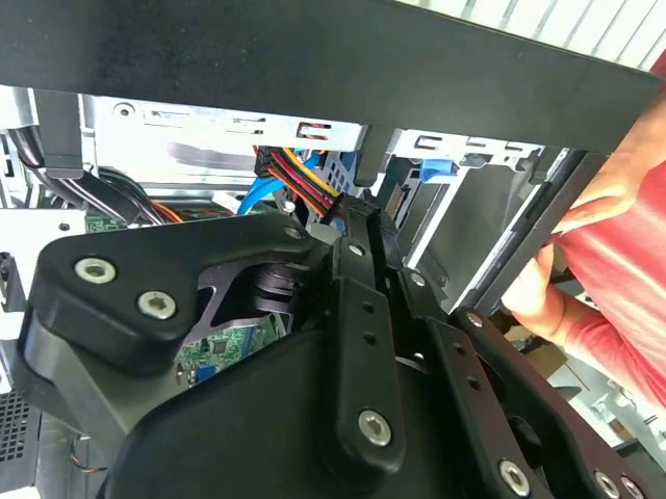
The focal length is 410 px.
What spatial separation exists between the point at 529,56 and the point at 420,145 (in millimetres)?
46

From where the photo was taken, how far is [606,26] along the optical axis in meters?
0.37

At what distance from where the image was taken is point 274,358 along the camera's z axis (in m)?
0.08

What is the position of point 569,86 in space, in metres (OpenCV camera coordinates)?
(0.091, -0.061, 0.155)

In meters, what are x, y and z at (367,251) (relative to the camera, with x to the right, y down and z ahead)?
(0.011, 0.001, 0.130)

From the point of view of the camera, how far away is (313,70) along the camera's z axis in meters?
0.12

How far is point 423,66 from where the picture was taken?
0.13 metres

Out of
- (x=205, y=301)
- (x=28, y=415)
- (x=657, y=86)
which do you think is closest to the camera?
(x=205, y=301)

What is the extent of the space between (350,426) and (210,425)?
22 millimetres

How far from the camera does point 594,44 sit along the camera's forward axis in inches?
14.83

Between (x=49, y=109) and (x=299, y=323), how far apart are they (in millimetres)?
85

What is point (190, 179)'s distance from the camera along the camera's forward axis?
12.55 inches

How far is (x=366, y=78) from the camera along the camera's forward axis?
123mm

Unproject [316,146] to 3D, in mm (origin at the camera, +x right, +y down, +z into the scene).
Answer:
(-5, -34, 138)

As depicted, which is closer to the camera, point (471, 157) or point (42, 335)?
point (42, 335)

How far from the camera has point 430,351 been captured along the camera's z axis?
0.321 ft

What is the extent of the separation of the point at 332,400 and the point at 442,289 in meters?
0.24

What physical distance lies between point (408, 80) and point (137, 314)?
0.10 metres

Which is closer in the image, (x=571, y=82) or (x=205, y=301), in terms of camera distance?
(x=205, y=301)

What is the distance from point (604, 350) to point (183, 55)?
0.82 m

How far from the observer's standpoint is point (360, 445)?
2.45 inches

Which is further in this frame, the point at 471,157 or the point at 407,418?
the point at 471,157

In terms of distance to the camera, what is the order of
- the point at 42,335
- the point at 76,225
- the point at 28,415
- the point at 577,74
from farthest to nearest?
1. the point at 28,415
2. the point at 577,74
3. the point at 76,225
4. the point at 42,335
